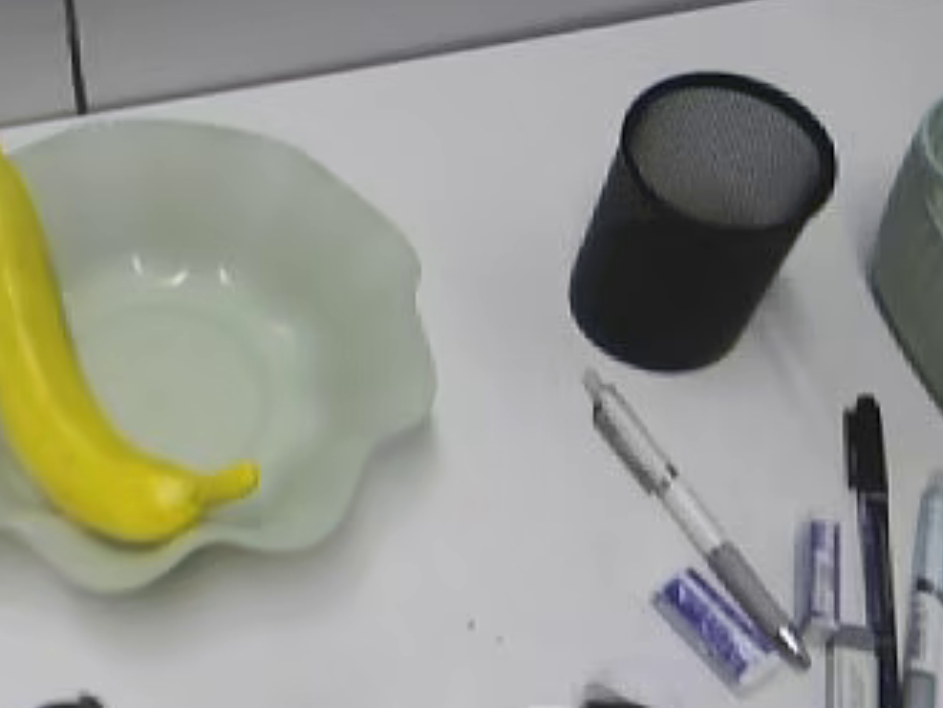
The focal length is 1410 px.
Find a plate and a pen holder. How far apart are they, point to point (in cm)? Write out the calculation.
Plate: at (353, 405), depth ≈ 55.3 cm
Pen holder: at (703, 222), depth ≈ 51.9 cm
Difference in the image plane ≈ 14.4 cm
Depth difference = 55.3 - 51.9 = 3.4 cm
Distance = √(difference in the image plane² + depth difference²) = √(14.4² + 3.4²) = 14.8 cm
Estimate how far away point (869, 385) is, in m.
0.596
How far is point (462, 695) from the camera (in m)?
0.519
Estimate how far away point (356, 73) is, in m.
0.675
